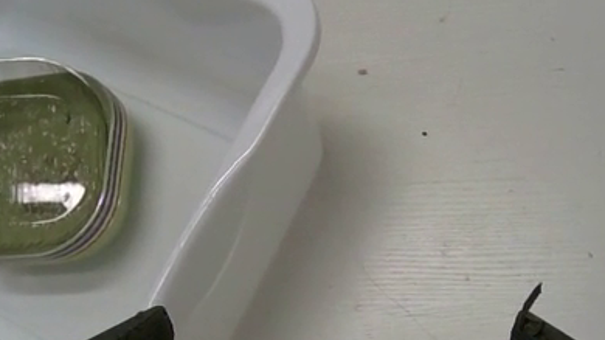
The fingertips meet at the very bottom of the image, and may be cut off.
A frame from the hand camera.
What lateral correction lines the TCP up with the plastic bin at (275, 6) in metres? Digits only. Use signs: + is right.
-0.042

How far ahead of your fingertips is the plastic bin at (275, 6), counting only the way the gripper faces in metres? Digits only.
0.222

